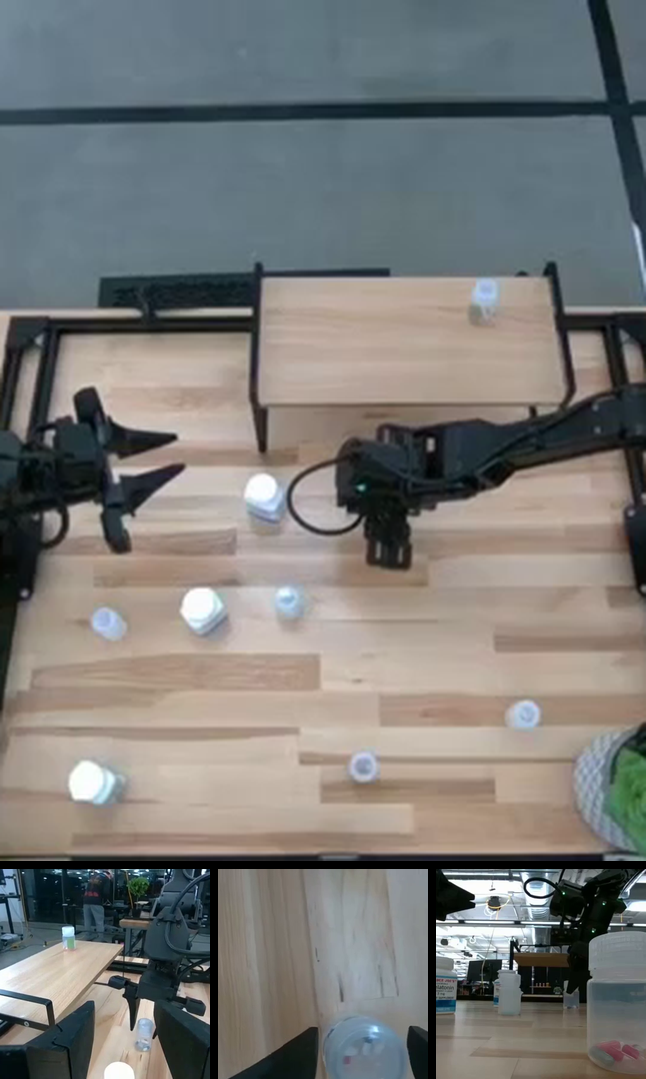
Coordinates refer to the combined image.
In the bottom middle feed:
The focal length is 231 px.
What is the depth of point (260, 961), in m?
0.141
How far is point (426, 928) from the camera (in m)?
0.153
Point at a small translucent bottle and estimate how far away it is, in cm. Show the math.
Location: (366, 1058)
Opposite edges: (326, 1069), (404, 1049)
Size in the image = sqrt((404 - 326)^2 + (1069 - 1049)^2) = 81 px
Actual size ≈ 3.1 cm
Depth = focal length * actual size / size in the image = 231 * 3.1 / 81 = 8.8 cm
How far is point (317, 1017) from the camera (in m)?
0.144
